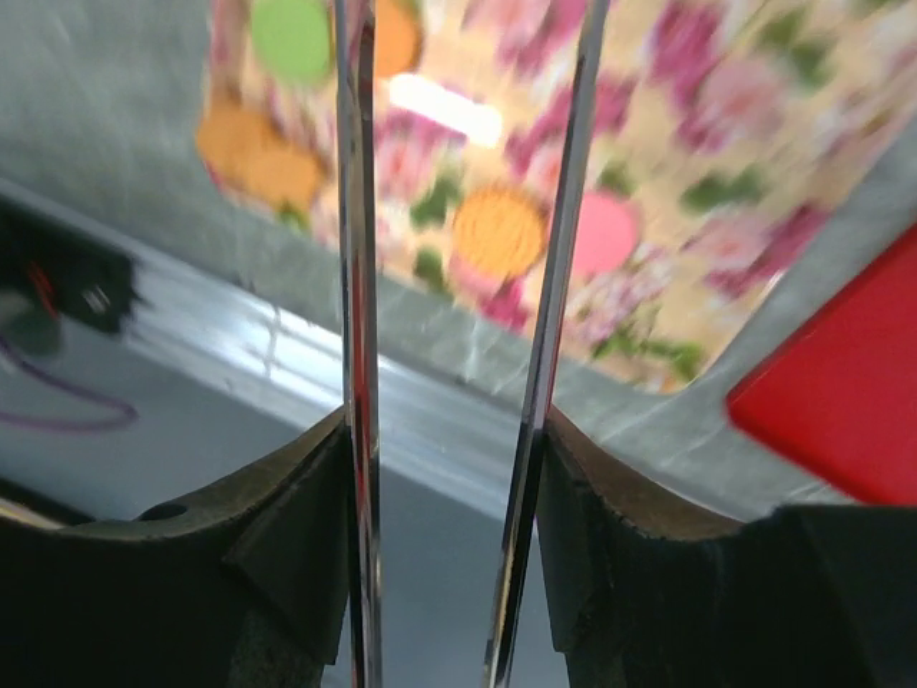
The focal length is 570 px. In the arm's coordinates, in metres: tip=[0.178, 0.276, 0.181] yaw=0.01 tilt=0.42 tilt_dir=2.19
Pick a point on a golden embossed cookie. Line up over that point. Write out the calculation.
Golden embossed cookie: pixel (497, 225)
Going straight down, the gripper lands at: (540, 224)
Error right in the picture: about -0.021 m
Error up in the picture: about -0.002 m
Picture right, in the arm's axes = (cos(yaw), sin(yaw)) = (cos(0.01), sin(0.01)) = (1.000, 0.010)
Picture up, in the arm's axes = (-sin(yaw), cos(yaw)) = (-0.010, 1.000)
Move = error right * picture right + error up * picture up = -0.021 * (1.000, 0.010) + (-0.002) * (-0.010, 1.000) = (-0.021, -0.002) m
Goal = tip + move = (0.178, 0.276) + (-0.021, -0.002) = (0.157, 0.274) m
Distance to move = sqrt((-0.021)^2 + (-0.002)^2) = 0.021 m
Lined up before moving (within 0.02 m)? 0.021 >= 0.02, so no
